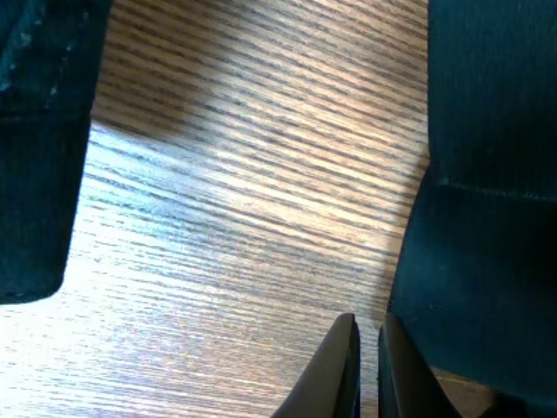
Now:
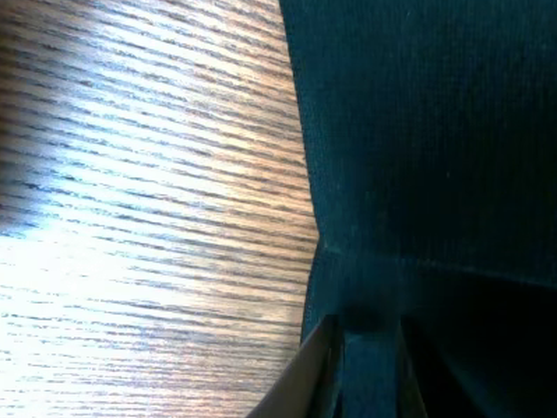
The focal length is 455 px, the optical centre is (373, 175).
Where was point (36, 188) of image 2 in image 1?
[212, 109]
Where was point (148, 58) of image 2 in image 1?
[314, 9]
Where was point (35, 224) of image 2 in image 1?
[204, 139]
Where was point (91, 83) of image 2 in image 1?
[268, 26]
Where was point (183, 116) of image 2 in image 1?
[332, 60]
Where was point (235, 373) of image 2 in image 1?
[334, 294]
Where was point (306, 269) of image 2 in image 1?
[408, 203]
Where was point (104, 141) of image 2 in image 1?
[268, 75]
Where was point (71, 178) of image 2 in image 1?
[239, 103]
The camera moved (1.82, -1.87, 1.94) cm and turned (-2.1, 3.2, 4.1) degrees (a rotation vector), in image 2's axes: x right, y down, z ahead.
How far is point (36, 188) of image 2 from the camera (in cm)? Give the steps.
Same point in image 1: (212, 109)
Lens distortion: small
Corrected for the turn = (212, 109) rotated by (2.1, -3.2, -4.1) degrees = (177, 103)
Disparity in x = 177 − 36 = 141 px
Pixels from centre = 177 − 373 = -196 px
Depth = (focal length × move right − pixels from centre × move ahead) / disparity = (455 × 1.82 − (-196) × 1.94) / 141 = (828.1 − (-380.24)) / 141 = 1208.34 / 141 = 8.6 cm
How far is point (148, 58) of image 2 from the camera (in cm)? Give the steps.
Same point in image 1: (314, 9)
Lens distortion: small
Corrected for the turn = (314, 9) rotated by (2.1, -3.2, -4.1) degrees = (274, -6)
Disparity in x = 274 − 148 = 126 px
Pixels from centre = 274 − 373 = -99 px
Depth = (focal length × move right − pixels from centre × move ahead) / disparity = (455 × 1.82 − (-99) × 1.94) / 126 = (828.1 − (-192.06)) / 126 = 1020.16 / 126 = 8.1 cm
